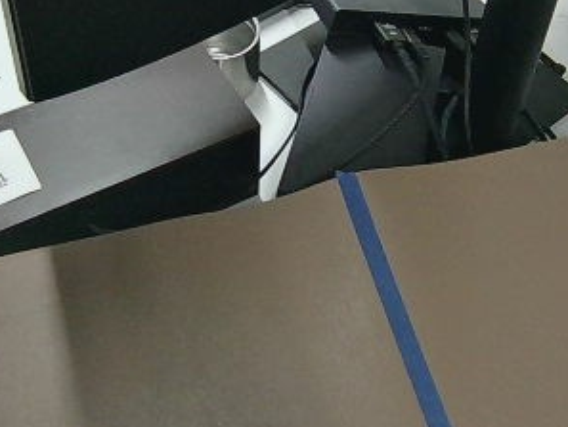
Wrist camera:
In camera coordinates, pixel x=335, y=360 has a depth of 397 mm.
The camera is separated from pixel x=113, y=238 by 429 mm.
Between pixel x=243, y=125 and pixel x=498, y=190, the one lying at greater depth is pixel x=243, y=125.
